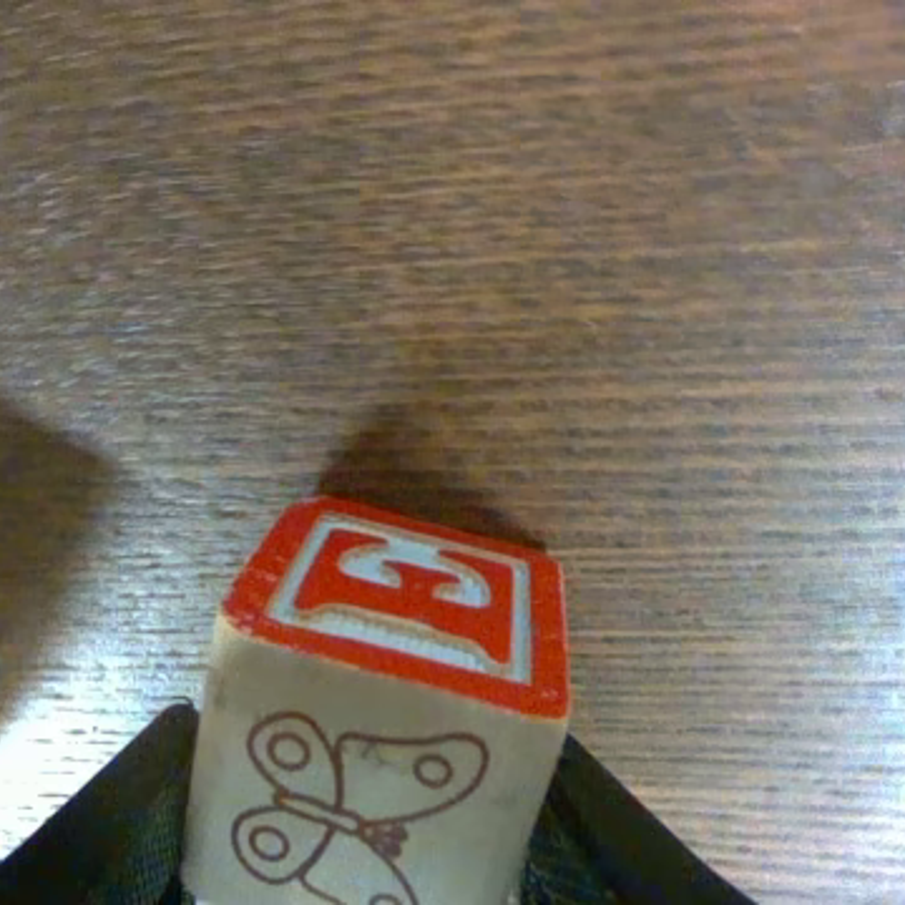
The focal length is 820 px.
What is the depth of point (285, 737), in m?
0.068
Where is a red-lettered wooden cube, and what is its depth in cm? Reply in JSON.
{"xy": [385, 700], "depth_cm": 6.6}
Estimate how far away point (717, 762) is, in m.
0.094
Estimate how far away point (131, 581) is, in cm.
10.4
